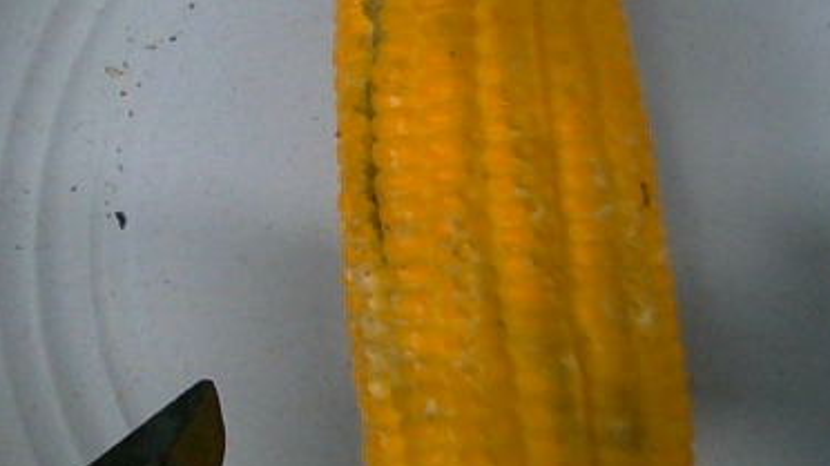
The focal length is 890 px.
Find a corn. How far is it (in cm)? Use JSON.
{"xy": [520, 373], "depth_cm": 11.4}
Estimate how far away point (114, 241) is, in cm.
16.1
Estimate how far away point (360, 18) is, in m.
0.127
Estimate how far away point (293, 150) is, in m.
0.162
